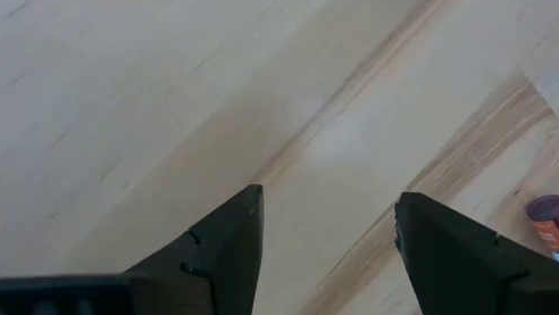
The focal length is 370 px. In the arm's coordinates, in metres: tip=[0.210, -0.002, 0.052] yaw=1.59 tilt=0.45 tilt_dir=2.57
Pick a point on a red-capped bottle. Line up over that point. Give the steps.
Red-capped bottle: pixel (558, 229)
Spot straight below the gripper: (291, 185)
Offset right in the image ~ 0.125 m
Offset up in the image ~ -0.022 m
Image right, in the arm's axes = (cos(yaw), sin(yaw)) = (cos(1.59), sin(1.59)) = (-0.019, 1.000)
Image up, in the arm's axes = (-sin(yaw), cos(yaw)) = (-1.000, -0.019)
Move = offset right * image right + offset up * image up = 0.125 * (-0.019, 1.000) + (-0.022) * (-1.000, -0.019) = (0.020, 0.125) m
Goal = tip + move = (0.210, -0.002) + (0.020, 0.125) = (0.230, 0.123) m
Distance to move = sqrt(0.020**2 + 0.125**2) = 0.127 m
Lined up before moving (within 0.02 m)? 0.127 >= 0.02, so no
